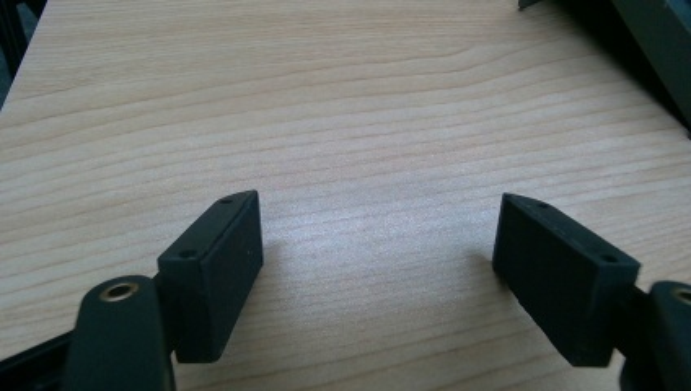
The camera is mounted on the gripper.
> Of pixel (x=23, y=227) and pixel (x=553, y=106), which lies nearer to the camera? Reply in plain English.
Pixel (x=23, y=227) is in front.
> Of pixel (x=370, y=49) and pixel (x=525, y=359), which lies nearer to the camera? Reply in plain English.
Pixel (x=525, y=359) is in front.
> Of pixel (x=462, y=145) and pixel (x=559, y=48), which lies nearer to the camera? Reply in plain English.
Pixel (x=462, y=145) is in front.
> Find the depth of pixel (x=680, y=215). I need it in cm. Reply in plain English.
The depth is 11.6 centimetres.
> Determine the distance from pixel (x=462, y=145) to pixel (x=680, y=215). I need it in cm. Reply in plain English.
Straight line: 7.3 centimetres.
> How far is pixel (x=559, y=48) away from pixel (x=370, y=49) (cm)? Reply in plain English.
Just about 8.4 centimetres.
